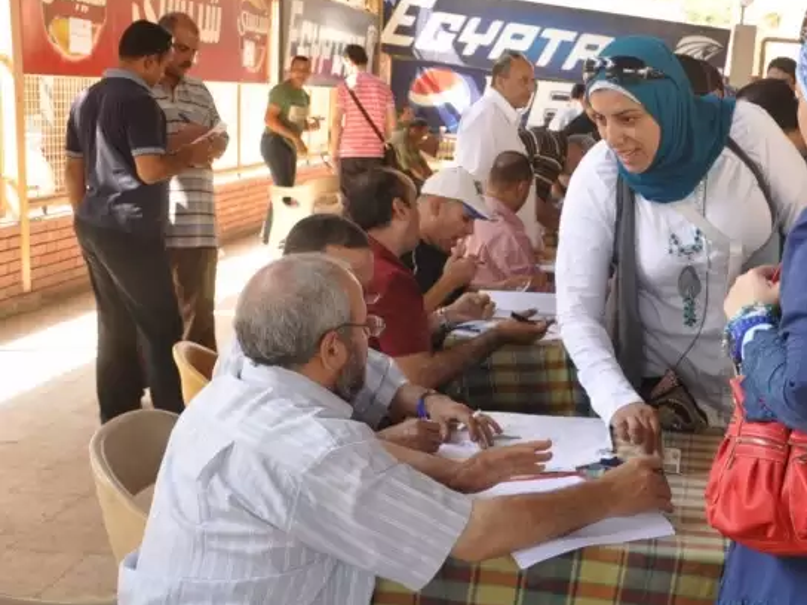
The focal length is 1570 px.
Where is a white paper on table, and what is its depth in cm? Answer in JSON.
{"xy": [585, 534], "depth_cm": 230.1}
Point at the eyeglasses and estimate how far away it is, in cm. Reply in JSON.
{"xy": [620, 70], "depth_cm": 268.6}
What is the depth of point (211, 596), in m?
2.190
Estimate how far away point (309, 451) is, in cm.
217.6
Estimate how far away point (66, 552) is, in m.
3.644
